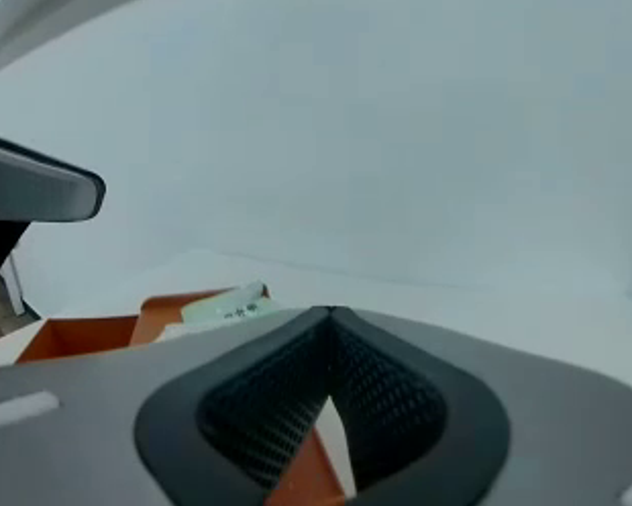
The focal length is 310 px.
Report the depth value at the point at (x=537, y=29). (in m) A rough figure will do.
=> Around 0.28 m
please estimate depth for the point at (x=565, y=72)
(in m) A rough figure will do.
=> Around 0.29 m
how about the point at (x=247, y=33), is it farther than 0.26 m from the camera
=> Yes
